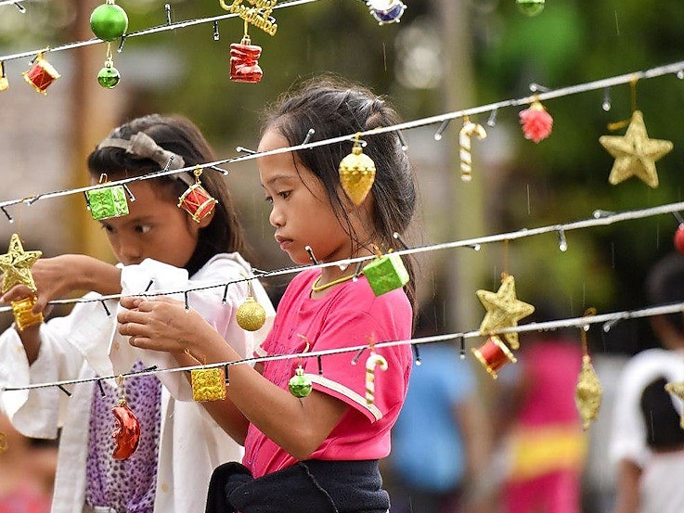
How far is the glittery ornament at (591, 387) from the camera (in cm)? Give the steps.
Endpoints: (592, 360), (582, 426)
Real size ≈ 6.7 cm
Apparent size = √((592 - 582)² + (426 - 360)²) = 67 px
Focal length ≈ 4200 px
Distance = focal length · real size / apparent size = 4200 · 6.7 / 67 = 420.0 cm
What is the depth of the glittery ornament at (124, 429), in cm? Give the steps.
Endpoints: (125, 399), (125, 460)
Real size ≈ 6.5 cm
Apparent size = 460 - 399 = 61 px
Distance = focal length · real size / apparent size = 4200 · 6.5 / 61 = 447.5 cm
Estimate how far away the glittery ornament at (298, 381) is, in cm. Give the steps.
Endpoints: (299, 365), (299, 398)
Real size ≈ 3.4 cm
Apparent size = 398 - 365 = 33 px
Distance = focal length · real size / apparent size = 4200 · 3.4 / 33 = 432.7 cm
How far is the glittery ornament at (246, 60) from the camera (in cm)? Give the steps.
Endpoints: (246, 38), (247, 83)
Real size ≈ 4.8 cm
Apparent size = √((247 - 246)² + (83 - 38)²) = 45 px
Distance = focal length · real size / apparent size = 4200 · 4.8 / 45 = 448.0 cm
